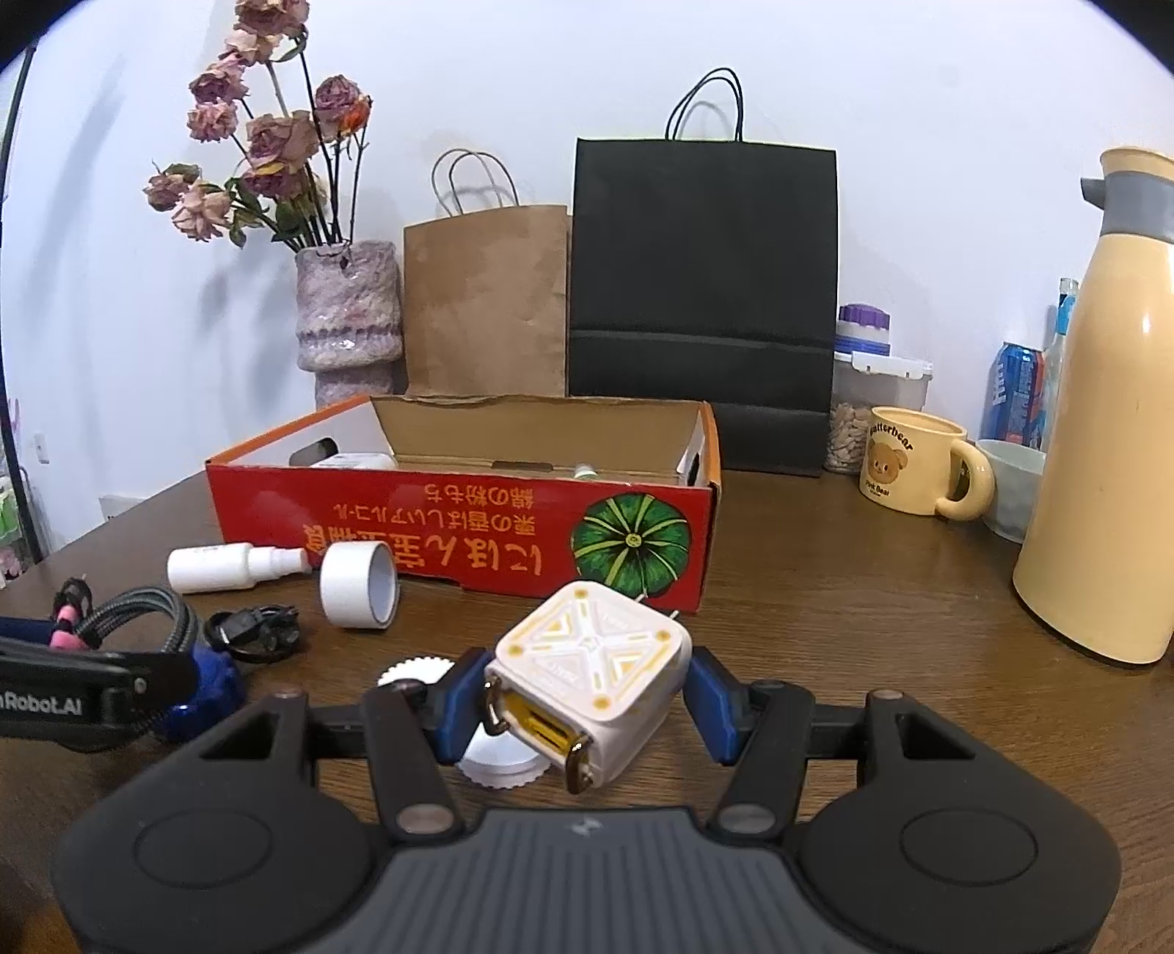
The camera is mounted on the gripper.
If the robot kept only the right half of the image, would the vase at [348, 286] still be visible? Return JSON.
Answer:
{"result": "no"}
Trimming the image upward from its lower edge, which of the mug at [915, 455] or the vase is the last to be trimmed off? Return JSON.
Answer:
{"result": "the vase"}
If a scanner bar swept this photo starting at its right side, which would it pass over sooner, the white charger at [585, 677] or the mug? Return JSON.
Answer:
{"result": "the mug"}
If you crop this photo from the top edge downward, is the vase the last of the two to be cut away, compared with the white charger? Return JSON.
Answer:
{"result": "no"}
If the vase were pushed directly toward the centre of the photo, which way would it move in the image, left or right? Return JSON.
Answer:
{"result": "right"}
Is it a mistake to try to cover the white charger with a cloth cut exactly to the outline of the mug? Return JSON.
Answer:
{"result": "no"}
